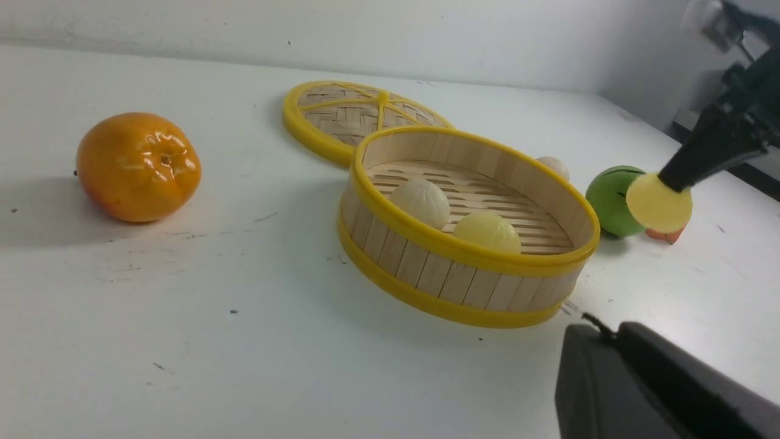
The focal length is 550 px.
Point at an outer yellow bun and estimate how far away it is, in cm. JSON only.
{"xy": [659, 206], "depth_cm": 47.8}
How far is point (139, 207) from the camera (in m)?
0.389
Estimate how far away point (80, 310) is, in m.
0.336
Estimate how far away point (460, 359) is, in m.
0.390
